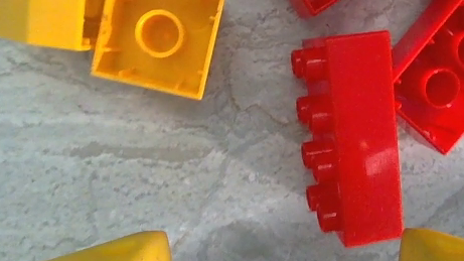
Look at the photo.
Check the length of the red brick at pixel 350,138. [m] 0.063
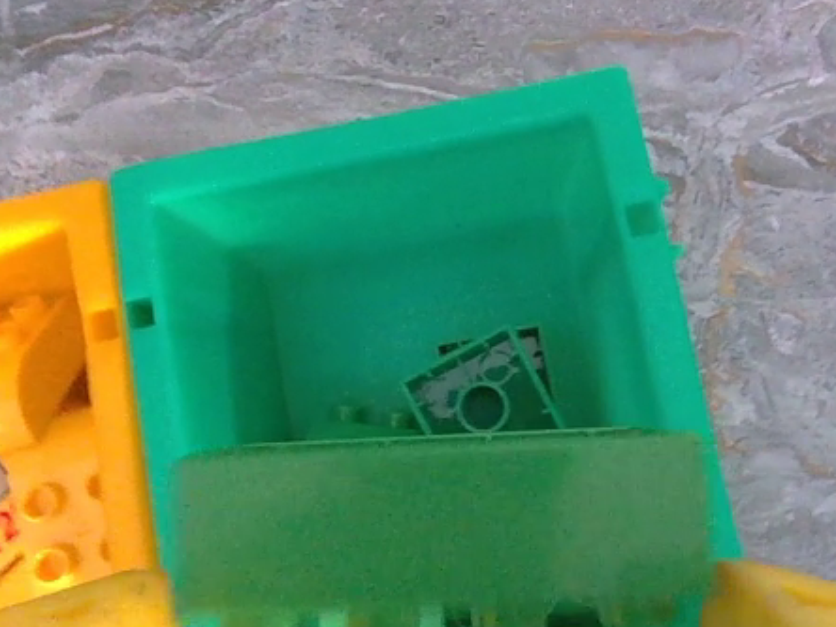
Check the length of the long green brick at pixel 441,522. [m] 0.055
